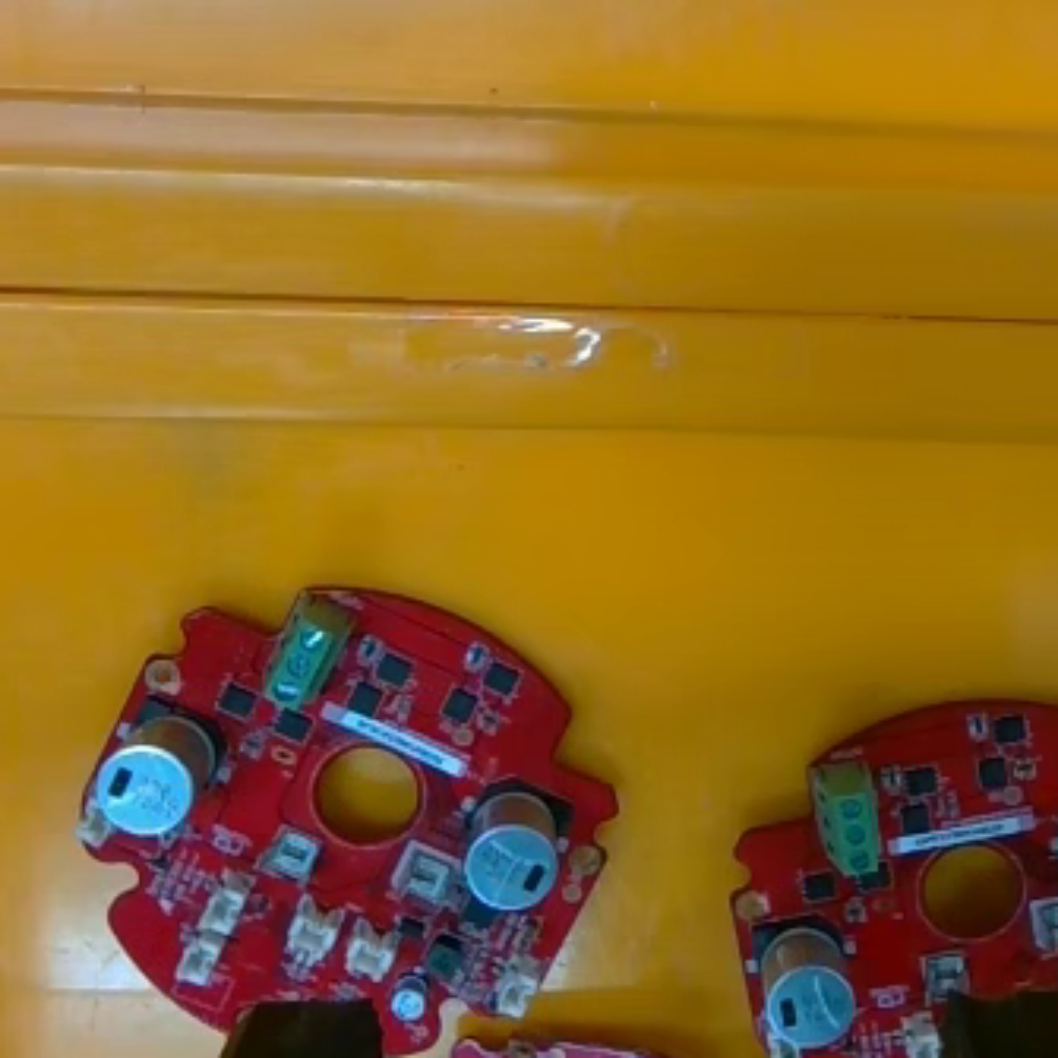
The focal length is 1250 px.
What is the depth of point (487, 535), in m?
0.222
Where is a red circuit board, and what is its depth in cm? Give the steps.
Position in the image: (456, 709)
Endpoints: (120, 714), (566, 937)
Span in the image = √((566 − 120)² + (937 − 714)²) = 499 px
Physical span ≈ 9.2 cm
Distance from the camera = focal length × physical span / span in the image = 1250 × 9.2 / 499 = 23.0 cm
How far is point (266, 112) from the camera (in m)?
0.202
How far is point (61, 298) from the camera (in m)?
0.145
